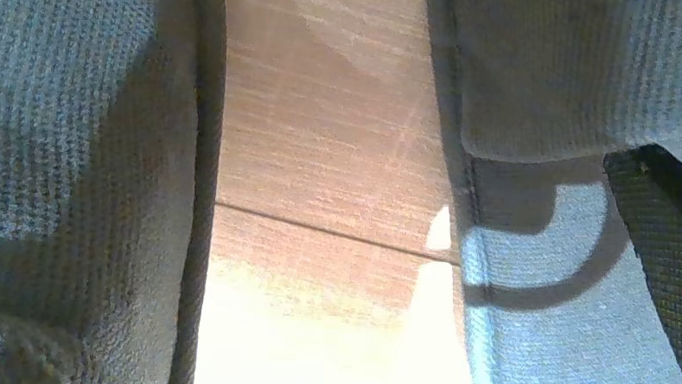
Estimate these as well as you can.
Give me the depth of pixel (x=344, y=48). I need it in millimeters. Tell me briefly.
The camera sees pixel (x=344, y=48) at a depth of 134mm.

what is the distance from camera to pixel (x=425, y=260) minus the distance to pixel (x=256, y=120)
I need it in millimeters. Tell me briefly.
Pixel (x=425, y=260) is farther from the camera than pixel (x=256, y=120) by 25mm.

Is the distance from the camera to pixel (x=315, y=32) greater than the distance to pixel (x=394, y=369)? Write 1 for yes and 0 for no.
0

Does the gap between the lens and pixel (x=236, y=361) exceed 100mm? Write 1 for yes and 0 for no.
1

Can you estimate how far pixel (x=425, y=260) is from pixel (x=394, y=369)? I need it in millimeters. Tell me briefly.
The actual distance between pixel (x=394, y=369) and pixel (x=425, y=260) is close to 44mm.

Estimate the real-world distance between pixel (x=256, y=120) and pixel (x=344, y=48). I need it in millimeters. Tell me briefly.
The 3D distance between pixel (x=256, y=120) and pixel (x=344, y=48) comes to 29mm.

